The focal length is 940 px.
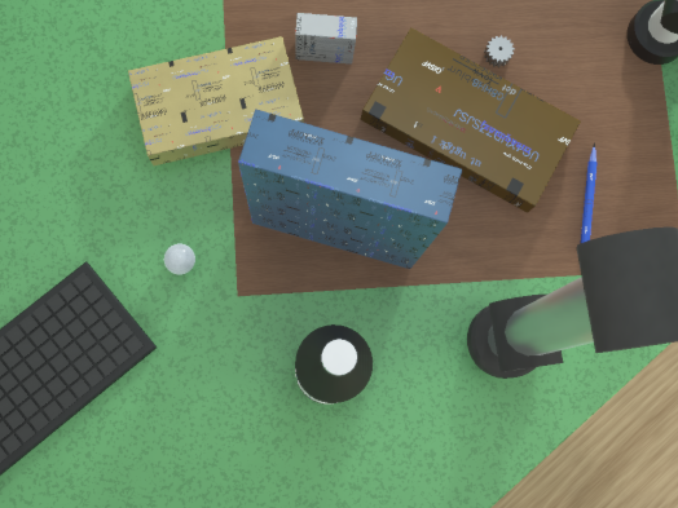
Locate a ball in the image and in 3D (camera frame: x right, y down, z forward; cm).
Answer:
(179, 259), at (-18.3, 0.6, 108.1)

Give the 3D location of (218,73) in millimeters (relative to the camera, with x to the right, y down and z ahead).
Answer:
(-142, -213, 1106)

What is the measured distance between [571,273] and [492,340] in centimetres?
15.2

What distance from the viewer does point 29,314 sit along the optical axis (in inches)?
42.71

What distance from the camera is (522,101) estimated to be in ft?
3.69

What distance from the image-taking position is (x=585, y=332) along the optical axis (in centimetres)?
71.3

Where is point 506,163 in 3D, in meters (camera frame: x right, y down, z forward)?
(0.198, -0.107, 1.112)

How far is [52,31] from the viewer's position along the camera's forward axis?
45.50 inches

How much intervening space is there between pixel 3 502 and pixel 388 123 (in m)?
0.62

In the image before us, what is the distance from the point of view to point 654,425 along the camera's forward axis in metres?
1.83

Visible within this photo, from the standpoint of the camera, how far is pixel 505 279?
1.13 metres

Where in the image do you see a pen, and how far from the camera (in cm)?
(589, 197), 114.0 cm

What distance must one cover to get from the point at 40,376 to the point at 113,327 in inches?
3.79

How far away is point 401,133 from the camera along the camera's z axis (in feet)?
3.67

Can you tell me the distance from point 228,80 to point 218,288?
0.804 ft

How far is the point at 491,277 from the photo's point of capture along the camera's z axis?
1129 mm
